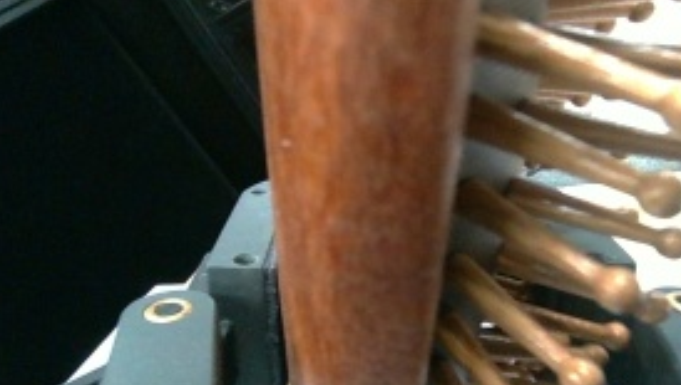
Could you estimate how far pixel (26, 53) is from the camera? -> 1076 millimeters.
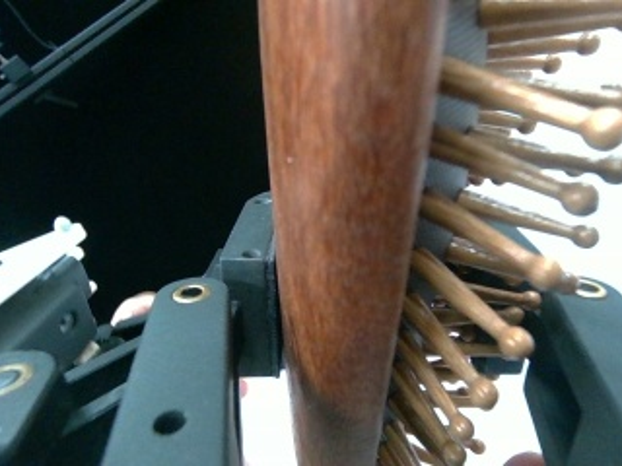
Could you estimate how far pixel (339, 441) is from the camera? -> 80 millimeters.
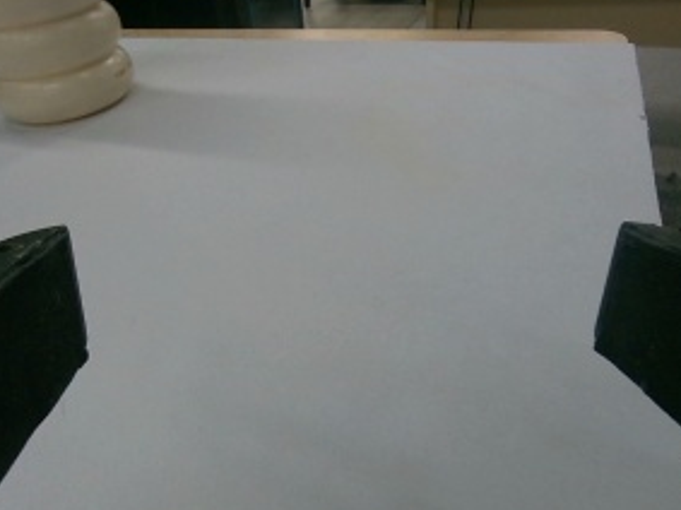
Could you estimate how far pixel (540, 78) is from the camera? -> 343 millimeters.
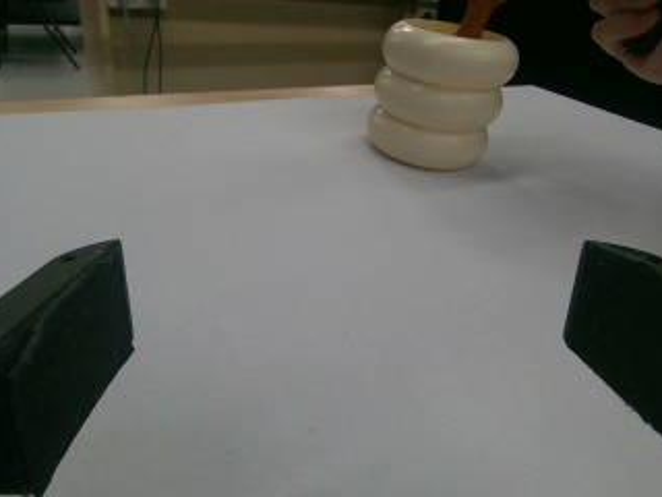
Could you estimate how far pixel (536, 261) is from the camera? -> 283 millimeters.
